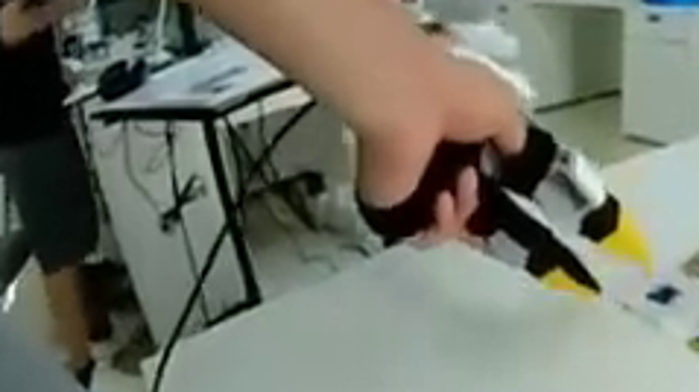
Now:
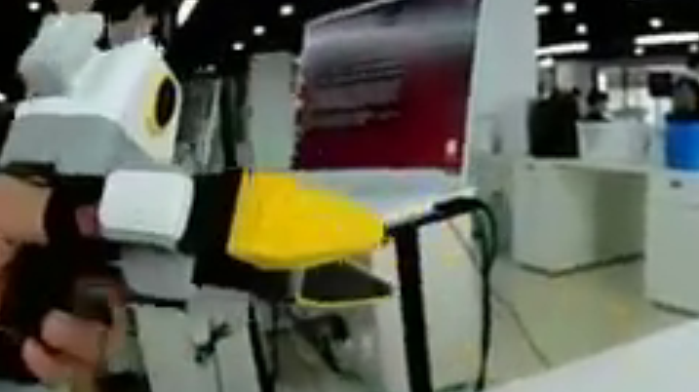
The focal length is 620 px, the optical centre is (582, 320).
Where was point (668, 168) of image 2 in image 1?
[645, 3]
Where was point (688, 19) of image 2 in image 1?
out of view
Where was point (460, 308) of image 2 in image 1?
hidden
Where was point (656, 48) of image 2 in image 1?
out of view
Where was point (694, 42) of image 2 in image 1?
out of view
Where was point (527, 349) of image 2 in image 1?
hidden
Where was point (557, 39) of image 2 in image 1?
out of view
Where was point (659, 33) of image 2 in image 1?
out of view
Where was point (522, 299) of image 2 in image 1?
hidden
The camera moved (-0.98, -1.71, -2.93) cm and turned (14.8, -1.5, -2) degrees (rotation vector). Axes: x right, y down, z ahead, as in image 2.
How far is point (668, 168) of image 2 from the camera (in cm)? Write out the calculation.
In image 1: (645, 3)
Lens distortion: too large to triangulate
Depth ≈ 312.7 cm
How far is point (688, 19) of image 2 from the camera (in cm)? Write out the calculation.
In image 1: out of view, so can't triangulate
Depth ≈ 515.8 cm
